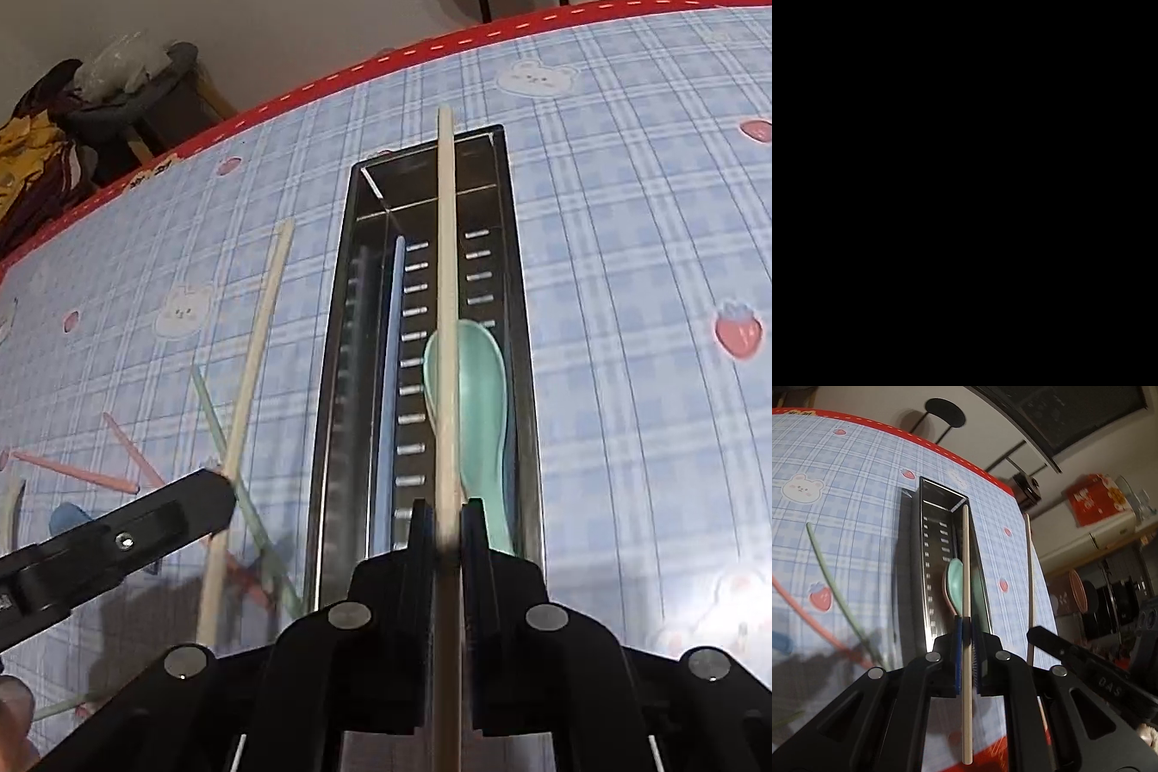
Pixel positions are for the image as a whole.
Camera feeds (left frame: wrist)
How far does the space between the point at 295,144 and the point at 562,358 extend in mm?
320

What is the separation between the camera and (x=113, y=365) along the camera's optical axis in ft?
1.32

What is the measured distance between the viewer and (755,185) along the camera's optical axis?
23.3 cm

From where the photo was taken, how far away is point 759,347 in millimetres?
201

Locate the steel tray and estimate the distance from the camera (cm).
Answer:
(517, 355), 20.9 cm

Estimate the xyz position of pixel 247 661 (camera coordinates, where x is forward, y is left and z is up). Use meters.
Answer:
(0.076, 0.023, -0.044)

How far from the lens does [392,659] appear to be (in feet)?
0.24

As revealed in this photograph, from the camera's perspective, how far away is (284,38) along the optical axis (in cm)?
105.3

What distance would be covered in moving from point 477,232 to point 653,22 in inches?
10.98

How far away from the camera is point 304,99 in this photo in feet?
1.54

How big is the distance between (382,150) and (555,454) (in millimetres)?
269

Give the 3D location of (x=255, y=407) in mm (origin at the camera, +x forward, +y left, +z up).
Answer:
(311, 78, -13)

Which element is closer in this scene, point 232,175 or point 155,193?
point 232,175

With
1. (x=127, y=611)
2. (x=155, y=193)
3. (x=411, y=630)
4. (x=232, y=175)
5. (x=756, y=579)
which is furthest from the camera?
(x=155, y=193)

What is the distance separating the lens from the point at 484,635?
77 mm

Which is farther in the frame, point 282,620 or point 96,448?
point 96,448

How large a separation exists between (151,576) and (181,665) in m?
0.26

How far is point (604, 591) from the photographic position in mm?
191
